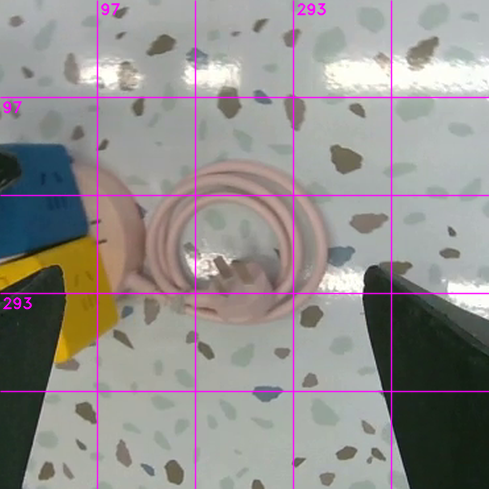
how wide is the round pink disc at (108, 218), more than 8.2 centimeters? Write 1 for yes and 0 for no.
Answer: 0
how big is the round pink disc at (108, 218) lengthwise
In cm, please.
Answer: Somewhere around 8 centimeters.
